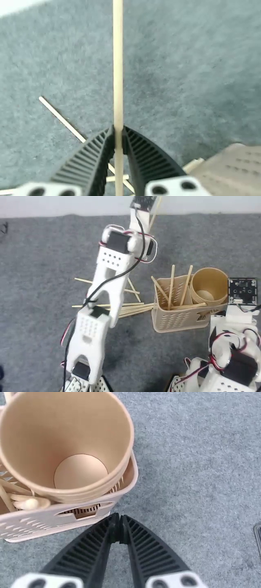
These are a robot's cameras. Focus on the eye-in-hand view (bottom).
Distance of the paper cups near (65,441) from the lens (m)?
0.162 m
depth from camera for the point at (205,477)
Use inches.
13.2 in
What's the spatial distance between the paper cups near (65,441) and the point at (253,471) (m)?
0.355 m
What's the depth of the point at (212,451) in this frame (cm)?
35.3 cm
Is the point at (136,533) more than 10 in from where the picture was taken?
no
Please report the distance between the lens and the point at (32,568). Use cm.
24.3 cm
